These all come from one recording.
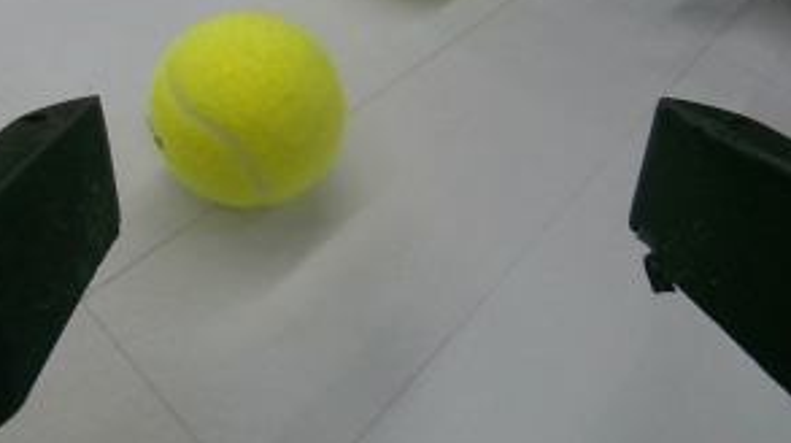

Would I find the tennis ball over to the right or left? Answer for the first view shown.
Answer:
left
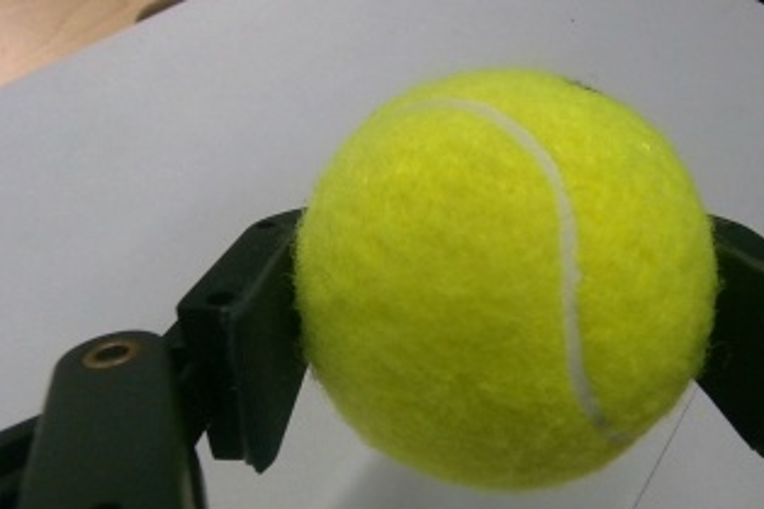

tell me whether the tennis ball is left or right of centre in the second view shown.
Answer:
right
